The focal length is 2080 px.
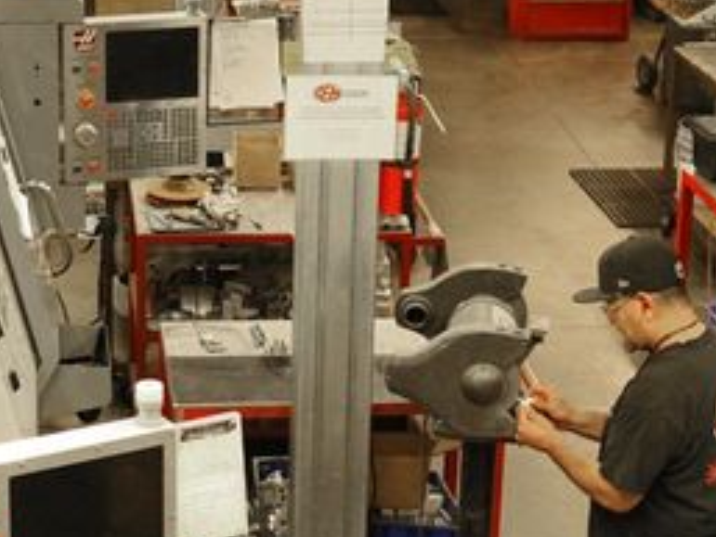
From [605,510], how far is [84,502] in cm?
171

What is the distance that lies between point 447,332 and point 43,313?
1.35 metres

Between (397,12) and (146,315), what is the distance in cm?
616

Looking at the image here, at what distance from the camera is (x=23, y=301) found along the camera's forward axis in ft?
17.0

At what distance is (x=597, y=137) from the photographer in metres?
10.6

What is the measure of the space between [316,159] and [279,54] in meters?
2.24

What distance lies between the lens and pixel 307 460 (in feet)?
16.7

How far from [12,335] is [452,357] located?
46.9 inches

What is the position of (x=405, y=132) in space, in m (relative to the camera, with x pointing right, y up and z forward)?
(0.17, 0.48, 7.32)

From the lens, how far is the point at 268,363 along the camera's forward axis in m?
5.67

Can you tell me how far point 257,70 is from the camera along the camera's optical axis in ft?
21.8

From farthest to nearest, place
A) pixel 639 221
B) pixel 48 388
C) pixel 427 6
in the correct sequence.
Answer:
pixel 427 6
pixel 639 221
pixel 48 388

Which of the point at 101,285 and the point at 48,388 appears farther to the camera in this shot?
the point at 101,285

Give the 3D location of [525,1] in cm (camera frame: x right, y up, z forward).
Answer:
(99, 158, 1241)

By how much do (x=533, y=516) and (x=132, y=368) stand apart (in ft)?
5.29

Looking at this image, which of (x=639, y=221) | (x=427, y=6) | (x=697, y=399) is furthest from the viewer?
(x=427, y=6)

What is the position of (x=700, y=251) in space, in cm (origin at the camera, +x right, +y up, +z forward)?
(146, 7, 897)

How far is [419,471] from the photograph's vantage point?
17.6 feet

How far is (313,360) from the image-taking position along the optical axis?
498cm

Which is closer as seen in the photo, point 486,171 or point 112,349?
point 112,349

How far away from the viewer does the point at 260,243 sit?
723 cm

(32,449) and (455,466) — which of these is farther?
(455,466)

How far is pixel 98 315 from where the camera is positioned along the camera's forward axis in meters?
7.95
